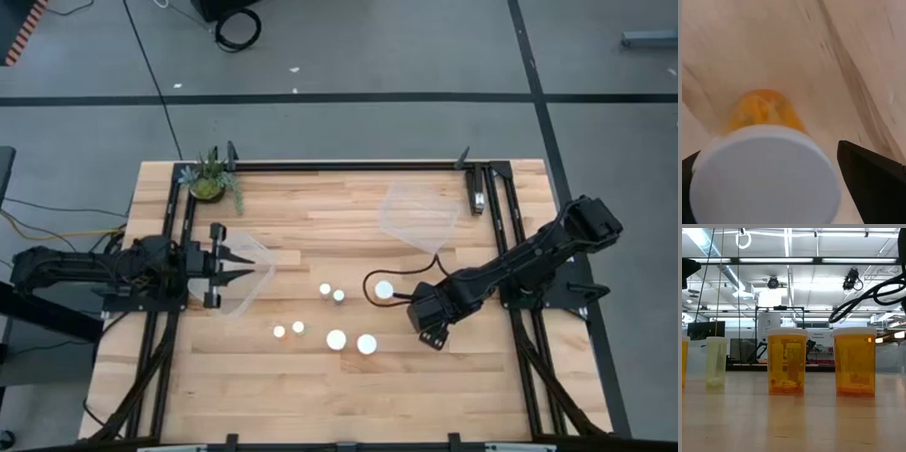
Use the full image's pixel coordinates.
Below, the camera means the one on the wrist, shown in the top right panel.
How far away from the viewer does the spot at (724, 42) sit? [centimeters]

10.4 centimeters

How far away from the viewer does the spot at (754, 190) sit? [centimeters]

6.3 centimeters

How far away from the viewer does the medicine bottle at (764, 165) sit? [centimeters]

6.2 centimeters

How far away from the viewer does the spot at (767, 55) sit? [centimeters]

11.0 centimeters

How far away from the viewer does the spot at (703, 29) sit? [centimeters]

10.0 centimeters

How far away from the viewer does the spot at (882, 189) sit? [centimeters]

7.8 centimeters

